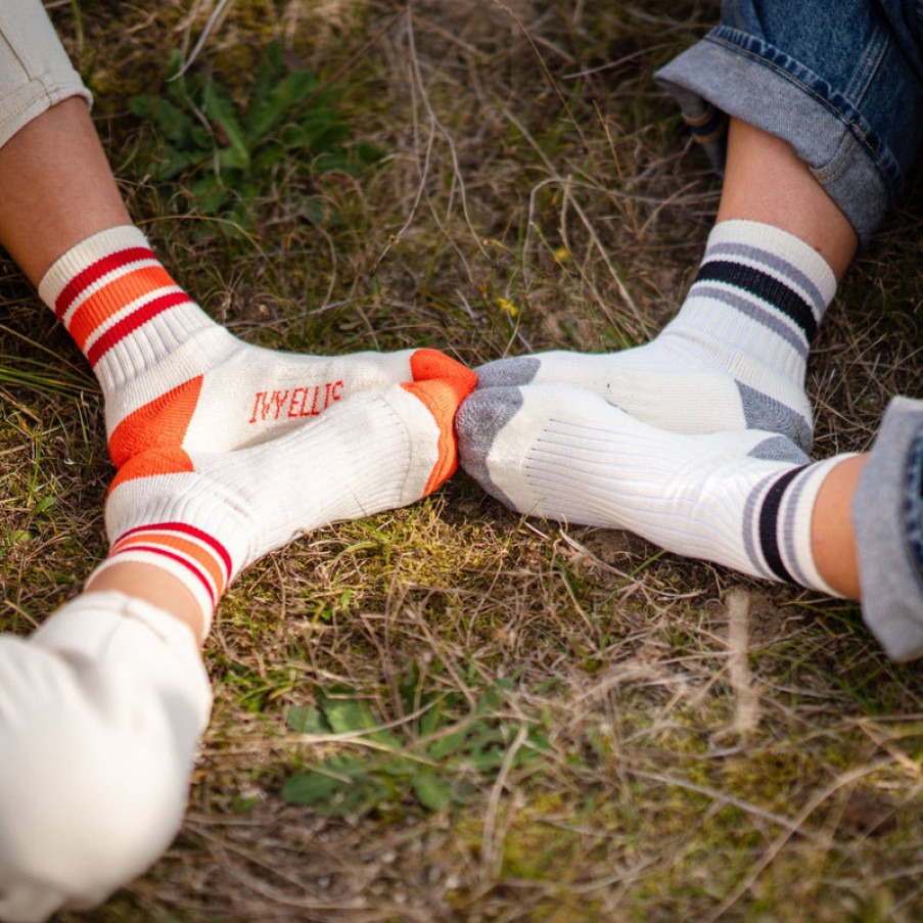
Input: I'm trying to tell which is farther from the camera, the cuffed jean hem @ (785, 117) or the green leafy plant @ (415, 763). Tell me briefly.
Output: The cuffed jean hem.
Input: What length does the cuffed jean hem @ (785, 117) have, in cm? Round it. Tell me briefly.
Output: 18 centimeters, roughly.
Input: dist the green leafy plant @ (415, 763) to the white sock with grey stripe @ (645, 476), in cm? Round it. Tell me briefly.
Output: Estimated: 23 centimeters.
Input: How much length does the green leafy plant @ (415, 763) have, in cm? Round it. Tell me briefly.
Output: 15 centimeters end to end.
